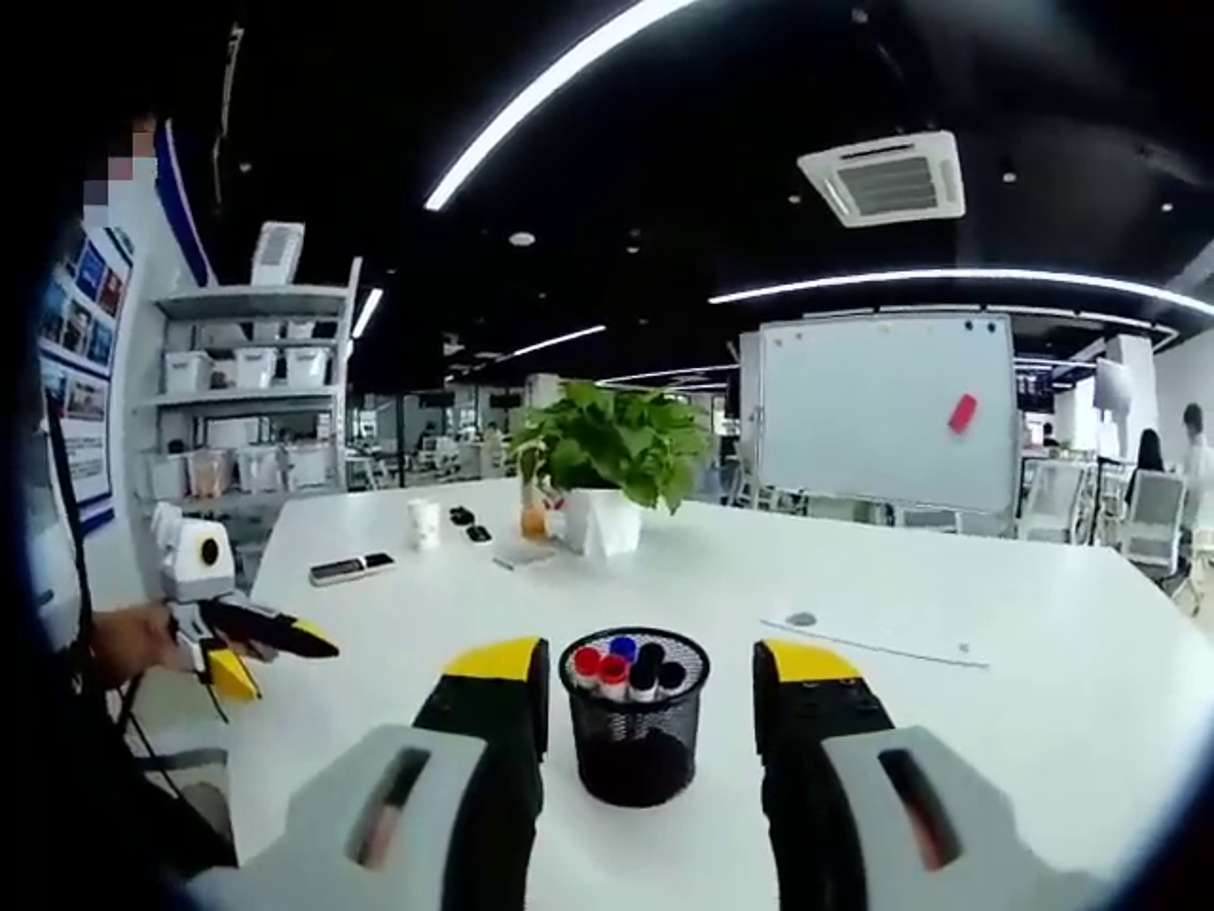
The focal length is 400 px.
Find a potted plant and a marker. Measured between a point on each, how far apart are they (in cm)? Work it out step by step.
Potted plant: pixel (617, 450), depth ≈ 66.0 cm
Marker: pixel (613, 672), depth ≈ 17.5 cm
Offset across the image ≈ 12.6 cm
Depth offset = 66.0 - 17.5 = 48.5 cm
Straight-line distance = √(offset across the image² + depth offset²) = √(12.6² + 48.5²) = 50.1 cm
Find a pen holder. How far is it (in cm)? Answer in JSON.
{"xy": [634, 744], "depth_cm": 18.2}
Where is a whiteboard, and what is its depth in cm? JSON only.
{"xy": [862, 393], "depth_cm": 110.8}
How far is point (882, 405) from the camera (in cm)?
106.0
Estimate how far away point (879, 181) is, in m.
1.557
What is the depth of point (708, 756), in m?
0.235
